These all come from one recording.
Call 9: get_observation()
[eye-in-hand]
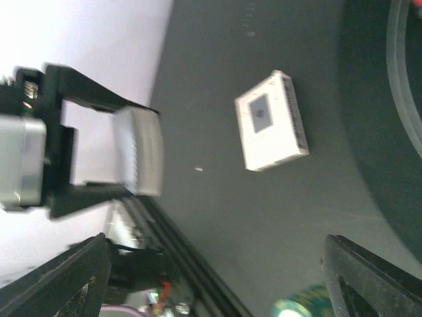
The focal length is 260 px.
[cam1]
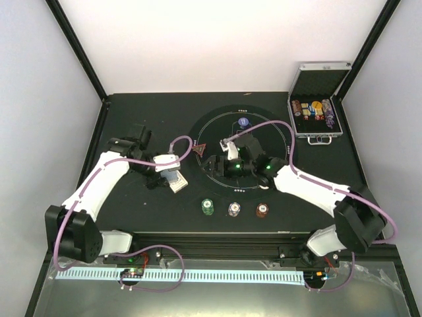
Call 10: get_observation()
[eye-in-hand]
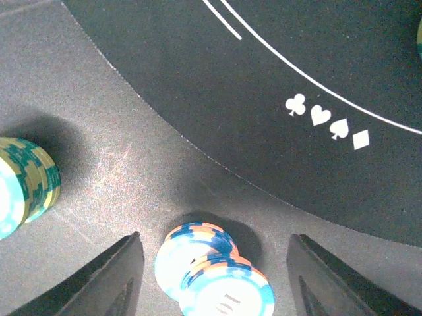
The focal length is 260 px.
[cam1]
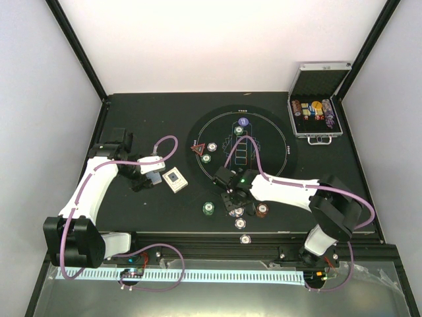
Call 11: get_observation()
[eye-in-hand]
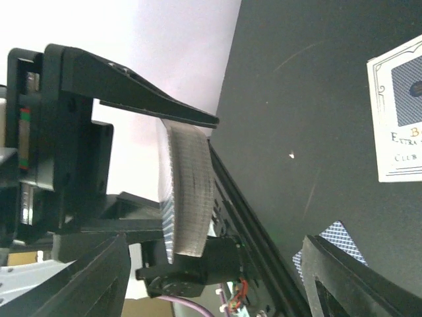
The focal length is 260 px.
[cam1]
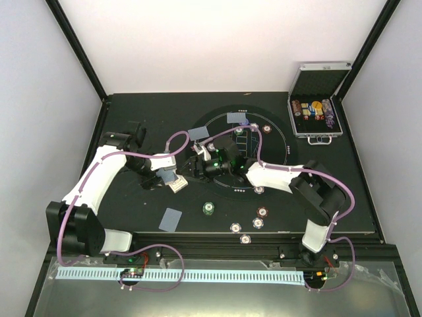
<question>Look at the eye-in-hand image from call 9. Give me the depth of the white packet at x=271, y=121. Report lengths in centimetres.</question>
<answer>around 27.1 centimetres</answer>
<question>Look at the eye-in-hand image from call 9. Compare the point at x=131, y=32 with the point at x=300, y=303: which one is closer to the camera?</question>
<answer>the point at x=300, y=303</answer>
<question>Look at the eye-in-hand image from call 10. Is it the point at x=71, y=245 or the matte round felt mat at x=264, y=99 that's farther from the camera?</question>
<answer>the point at x=71, y=245</answer>
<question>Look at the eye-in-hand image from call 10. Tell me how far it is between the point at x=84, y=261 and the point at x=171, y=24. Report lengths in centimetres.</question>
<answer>around 12.1 centimetres</answer>
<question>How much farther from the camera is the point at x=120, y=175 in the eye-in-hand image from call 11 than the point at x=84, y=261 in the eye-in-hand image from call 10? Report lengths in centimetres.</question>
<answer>50.5 centimetres</answer>
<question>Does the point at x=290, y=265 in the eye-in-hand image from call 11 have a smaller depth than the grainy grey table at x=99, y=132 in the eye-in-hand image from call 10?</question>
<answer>no</answer>
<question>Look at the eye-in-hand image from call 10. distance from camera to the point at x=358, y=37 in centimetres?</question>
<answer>around 10.2 centimetres</answer>
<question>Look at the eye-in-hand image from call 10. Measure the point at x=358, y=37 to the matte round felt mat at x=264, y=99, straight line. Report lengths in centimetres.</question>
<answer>around 4.4 centimetres</answer>
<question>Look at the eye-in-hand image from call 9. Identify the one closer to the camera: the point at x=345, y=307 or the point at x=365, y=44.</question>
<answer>the point at x=345, y=307</answer>
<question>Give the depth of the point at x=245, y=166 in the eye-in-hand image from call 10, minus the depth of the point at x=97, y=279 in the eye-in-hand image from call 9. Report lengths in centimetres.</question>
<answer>2.9 centimetres</answer>
